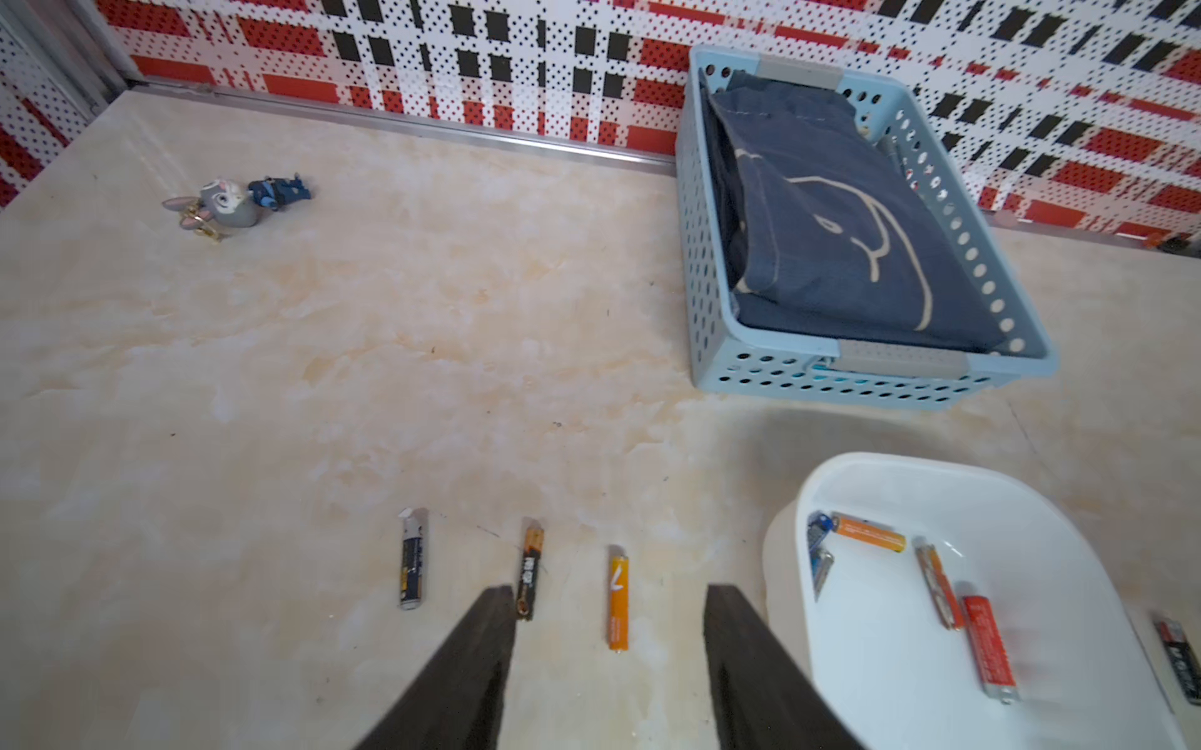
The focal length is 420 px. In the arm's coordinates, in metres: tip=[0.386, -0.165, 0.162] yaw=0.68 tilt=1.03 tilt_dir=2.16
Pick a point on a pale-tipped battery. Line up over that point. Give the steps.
Pale-tipped battery: pixel (415, 517)
Going straight down, the gripper lands at: (564, 632)
Offset right in the image ≈ -0.088 m
Offset up in the image ≈ 0.053 m
Image right, in the arm's axes = (cos(yaw), sin(yaw)) = (cos(0.68), sin(0.68)) = (0.778, 0.629)
Image up, in the arm's axes = (-sin(yaw), cos(yaw)) = (-0.629, 0.778)
Move = offset right · image right + offset up · image up = -0.088 · (0.778, 0.629) + 0.053 · (-0.629, 0.778) = (-0.102, -0.014) m
Goal = tip + move = (0.386, -0.165) + (-0.102, -0.014) = (0.284, -0.179) m
Distance to move = √((-0.102)² + (-0.014)²) = 0.103 m
Lined up to begin with (within 0.02 m)? 0.103 ≥ 0.02, so no
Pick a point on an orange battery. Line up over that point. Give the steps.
Orange battery: pixel (619, 564)
Going straight down, the gripper lands at: (564, 632)
Offset right in the image ≈ 0.029 m
Offset up in the image ≈ 0.031 m
Image right, in the arm's axes = (cos(yaw), sin(yaw)) = (cos(0.68), sin(0.68)) = (0.778, 0.629)
Image up, in the arm's axes = (-sin(yaw), cos(yaw)) = (-0.629, 0.778)
Move = offset right · image right + offset up · image up = 0.029 · (0.778, 0.629) + 0.031 · (-0.629, 0.778) = (0.003, 0.042) m
Goal = tip + move = (0.386, -0.165) + (0.003, 0.042) = (0.389, -0.123) m
Distance to move = √(0.003² + 0.042²) = 0.042 m
Lined up to begin with (within 0.02 m)? 0.042 ≥ 0.02, so no
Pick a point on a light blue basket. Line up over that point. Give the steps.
Light blue basket: pixel (744, 360)
Going straight down, the gripper lands at: (564, 632)
Offset right in the image ≈ 0.102 m
Offset up in the image ≈ 0.136 m
Image right, in the arm's axes = (cos(yaw), sin(yaw)) = (cos(0.68), sin(0.68)) = (0.778, 0.629)
Image up, in the arm's axes = (-sin(yaw), cos(yaw)) = (-0.629, 0.778)
Move = offset right · image right + offset up · image up = 0.102 · (0.778, 0.629) + 0.136 · (-0.629, 0.778) = (-0.006, 0.170) m
Goal = tip + move = (0.386, -0.165) + (-0.006, 0.170) = (0.380, 0.005) m
Distance to move = √((-0.006)² + 0.170²) = 0.170 m
Lined up to begin with (within 0.02 m)? 0.170 ≥ 0.02, so no
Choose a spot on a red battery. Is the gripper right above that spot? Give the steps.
Red battery: pixel (982, 626)
Going straight down, the gripper lands at: (564, 632)
Offset right in the image ≈ 0.239 m
Offset up in the image ≈ 0.002 m
Image right, in the arm's axes = (cos(yaw), sin(yaw)) = (cos(0.68), sin(0.68)) = (0.778, 0.629)
Image up, in the arm's axes = (-sin(yaw), cos(yaw)) = (-0.629, 0.778)
Move = offset right · image right + offset up · image up = 0.239 · (0.778, 0.629) + 0.002 · (-0.629, 0.778) = (0.185, 0.152) m
Goal = tip + move = (0.386, -0.165) + (0.185, 0.152) = (0.571, -0.013) m
Distance to move = √(0.185² + 0.152²) = 0.239 m
Lined up (within 0.02 m)? 0.239 ≥ 0.02, so no
